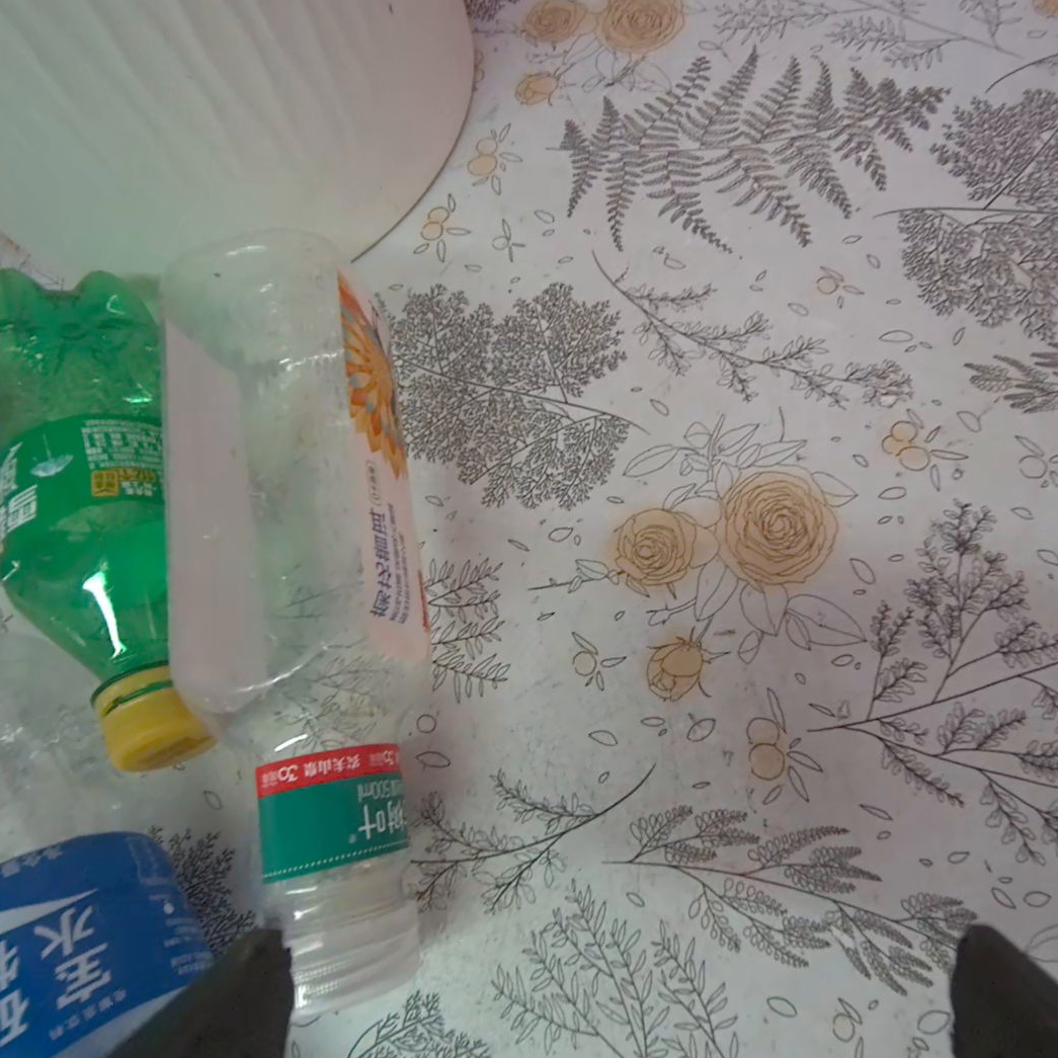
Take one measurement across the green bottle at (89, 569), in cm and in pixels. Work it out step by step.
True span: about 14.7 cm
Endpoints: (55, 292), (113, 763)
Span in pixels = sqrt((113 - 55)^2 + (763 - 292)^2) = 475 px
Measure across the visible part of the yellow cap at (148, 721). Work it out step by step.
True span: about 2.9 cm
Endpoints: (128, 674), (169, 766)
Span in pixels = sqrt((169 - 128)^2 + (766 - 674)^2) = 101 px
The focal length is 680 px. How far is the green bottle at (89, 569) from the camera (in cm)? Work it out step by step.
Distance from the camera = focal length * true span / span in pixels = 680 * 14.7 / 475 = 21.0 cm
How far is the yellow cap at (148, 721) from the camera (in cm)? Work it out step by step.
Distance from the camera = focal length * true span / span in pixels = 680 * 2.9 / 101 = 19.5 cm
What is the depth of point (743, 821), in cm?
20.2
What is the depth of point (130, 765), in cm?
19.8
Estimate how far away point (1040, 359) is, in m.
0.23
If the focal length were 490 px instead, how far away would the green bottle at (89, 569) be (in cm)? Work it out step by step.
Distance from the camera = focal length * true span / span in pixels = 490 * 14.7 / 475 = 15.2 cm
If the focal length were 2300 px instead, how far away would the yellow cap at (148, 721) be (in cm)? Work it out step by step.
Distance from the camera = focal length * true span / span in pixels = 2300 * 2.9 / 101 = 66.0 cm
